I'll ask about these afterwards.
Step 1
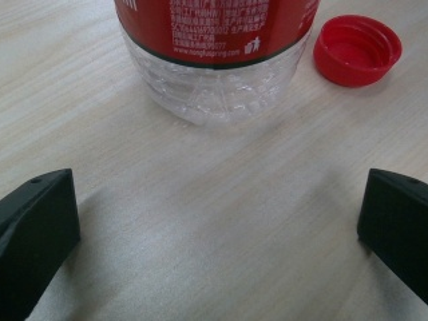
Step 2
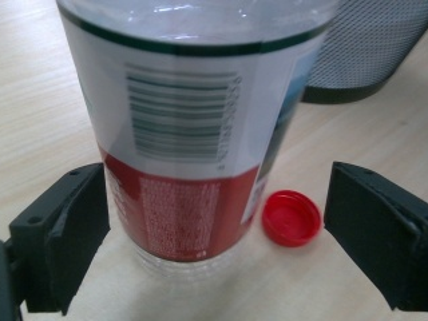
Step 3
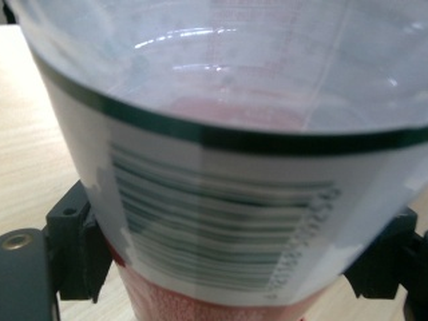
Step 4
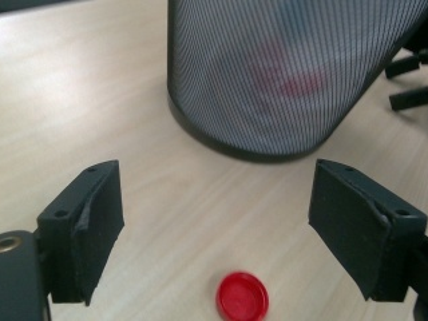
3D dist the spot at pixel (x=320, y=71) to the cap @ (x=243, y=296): 16.2 cm.
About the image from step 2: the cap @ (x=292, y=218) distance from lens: 17.6 cm.
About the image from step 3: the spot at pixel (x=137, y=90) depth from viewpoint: 12.1 cm.
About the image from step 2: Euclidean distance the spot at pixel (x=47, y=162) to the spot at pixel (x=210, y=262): 12.4 cm.
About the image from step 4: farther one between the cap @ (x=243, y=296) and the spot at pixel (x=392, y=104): The spot at pixel (x=392, y=104).
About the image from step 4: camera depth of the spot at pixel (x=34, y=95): 27.8 cm.
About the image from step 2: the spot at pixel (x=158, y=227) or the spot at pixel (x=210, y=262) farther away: The spot at pixel (x=210, y=262).
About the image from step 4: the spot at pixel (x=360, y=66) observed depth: 21.9 cm.
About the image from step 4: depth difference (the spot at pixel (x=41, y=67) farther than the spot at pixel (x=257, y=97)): 8.2 cm.
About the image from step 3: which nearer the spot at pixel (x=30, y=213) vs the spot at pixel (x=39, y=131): The spot at pixel (x=30, y=213).
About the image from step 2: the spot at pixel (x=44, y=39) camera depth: 28.1 cm.
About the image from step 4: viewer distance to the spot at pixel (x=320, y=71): 21.0 cm.
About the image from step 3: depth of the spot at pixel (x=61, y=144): 22.4 cm.
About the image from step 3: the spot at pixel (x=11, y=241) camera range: 6.1 cm.
